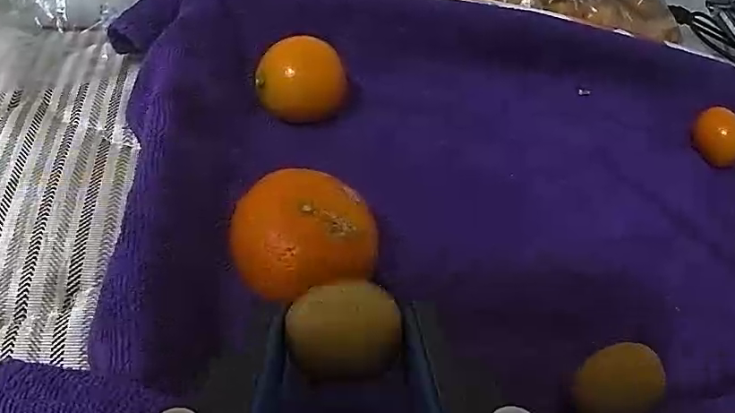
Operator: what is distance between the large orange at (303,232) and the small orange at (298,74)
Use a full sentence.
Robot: Going straight from the large orange at (303,232) to the small orange at (298,74) covers 79 mm.
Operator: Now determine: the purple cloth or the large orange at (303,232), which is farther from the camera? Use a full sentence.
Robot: Looking at the purple cloth and the large orange at (303,232), the one further back is the purple cloth.
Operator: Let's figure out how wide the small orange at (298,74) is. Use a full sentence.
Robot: For the small orange at (298,74), the width is 34 mm.
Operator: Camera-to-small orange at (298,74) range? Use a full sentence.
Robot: Relative to the camera, the small orange at (298,74) sits at a depth of 198 mm.
